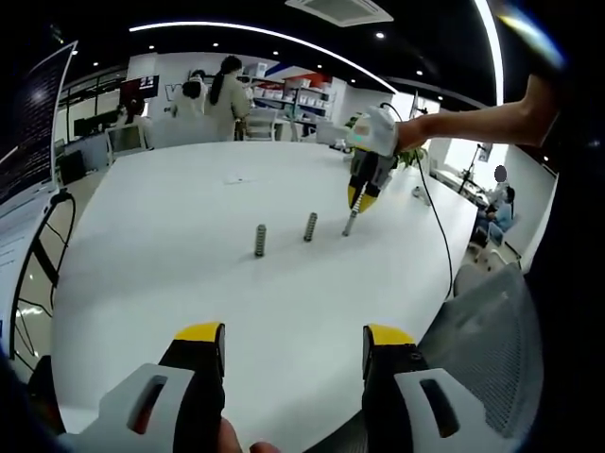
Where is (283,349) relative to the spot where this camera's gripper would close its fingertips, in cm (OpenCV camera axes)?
(-2.0, 7.5, 8.9)

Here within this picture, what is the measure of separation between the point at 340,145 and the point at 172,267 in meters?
1.369

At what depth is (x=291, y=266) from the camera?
0.321 metres

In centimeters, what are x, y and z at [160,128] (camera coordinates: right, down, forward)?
(-79.2, -61.5, 82.9)

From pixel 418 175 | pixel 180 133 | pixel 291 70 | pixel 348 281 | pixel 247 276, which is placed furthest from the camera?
pixel 291 70

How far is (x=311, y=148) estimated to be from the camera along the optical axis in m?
1.197

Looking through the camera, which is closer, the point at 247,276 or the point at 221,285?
the point at 221,285

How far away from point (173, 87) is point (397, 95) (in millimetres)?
6442

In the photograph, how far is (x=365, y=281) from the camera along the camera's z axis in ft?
1.050

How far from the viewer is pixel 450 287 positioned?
1.110 ft

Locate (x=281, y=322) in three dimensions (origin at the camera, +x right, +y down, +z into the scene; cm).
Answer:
(-2.0, 11.0, 23.5)

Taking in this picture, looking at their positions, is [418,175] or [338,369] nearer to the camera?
[338,369]

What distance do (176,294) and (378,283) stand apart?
321 mm

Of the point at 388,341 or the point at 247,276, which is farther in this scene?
the point at 247,276

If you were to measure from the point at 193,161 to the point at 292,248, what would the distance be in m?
0.585

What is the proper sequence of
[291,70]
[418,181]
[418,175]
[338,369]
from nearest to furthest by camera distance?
[338,369] < [418,181] < [418,175] < [291,70]

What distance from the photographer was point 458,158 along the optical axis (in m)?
3.508

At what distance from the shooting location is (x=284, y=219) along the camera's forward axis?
433mm

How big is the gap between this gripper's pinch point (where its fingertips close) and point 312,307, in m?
0.153

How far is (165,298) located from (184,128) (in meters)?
1.147

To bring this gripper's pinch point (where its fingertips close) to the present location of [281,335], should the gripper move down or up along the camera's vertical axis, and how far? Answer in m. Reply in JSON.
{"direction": "down", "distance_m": 0.063}

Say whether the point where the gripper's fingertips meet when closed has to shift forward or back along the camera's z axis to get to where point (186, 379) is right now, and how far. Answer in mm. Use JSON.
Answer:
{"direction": "back", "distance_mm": 65}

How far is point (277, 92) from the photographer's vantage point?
4.541 metres

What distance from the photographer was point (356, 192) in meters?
0.377

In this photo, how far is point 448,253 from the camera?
45.2cm

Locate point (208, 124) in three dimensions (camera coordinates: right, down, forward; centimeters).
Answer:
(-57.3, -71.6, 105.0)

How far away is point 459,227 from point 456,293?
0.355 meters
